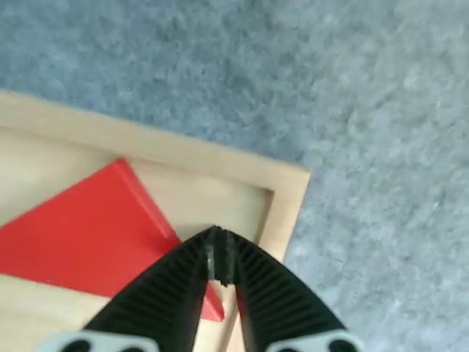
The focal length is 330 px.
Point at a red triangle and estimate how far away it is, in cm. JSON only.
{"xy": [81, 228], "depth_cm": 11.1}
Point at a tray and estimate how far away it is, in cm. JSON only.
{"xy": [184, 154], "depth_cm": 10.5}
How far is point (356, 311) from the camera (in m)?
0.131
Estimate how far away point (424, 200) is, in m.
0.118
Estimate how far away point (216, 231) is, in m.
0.115
